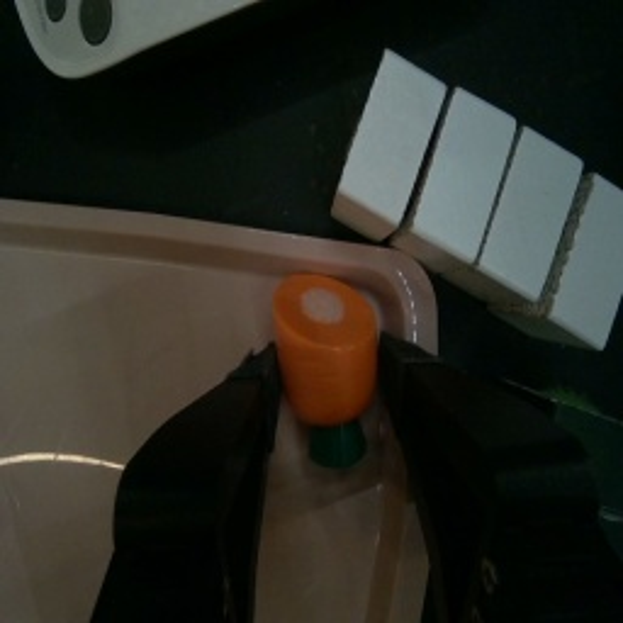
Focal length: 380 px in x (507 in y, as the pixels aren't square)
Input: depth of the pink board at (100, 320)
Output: 5.7 inches
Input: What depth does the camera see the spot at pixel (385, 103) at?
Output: 4.6 inches
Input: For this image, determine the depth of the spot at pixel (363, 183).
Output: 4.5 inches
